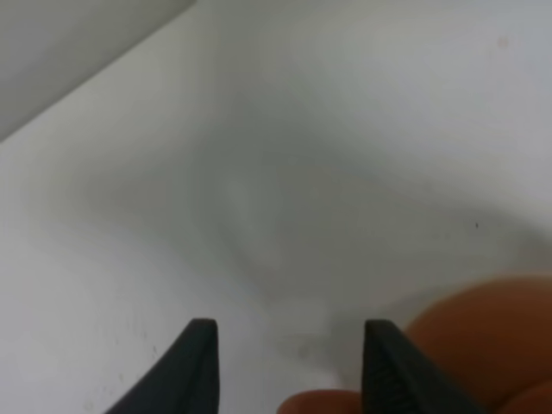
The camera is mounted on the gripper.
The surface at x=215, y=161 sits 21 cm from the camera.
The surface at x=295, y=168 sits 20 cm from the camera.
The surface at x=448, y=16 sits 21 cm from the camera.
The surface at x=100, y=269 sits 21 cm from the camera.
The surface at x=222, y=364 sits 20 cm from the camera.
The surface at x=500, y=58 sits 20 cm from the camera.
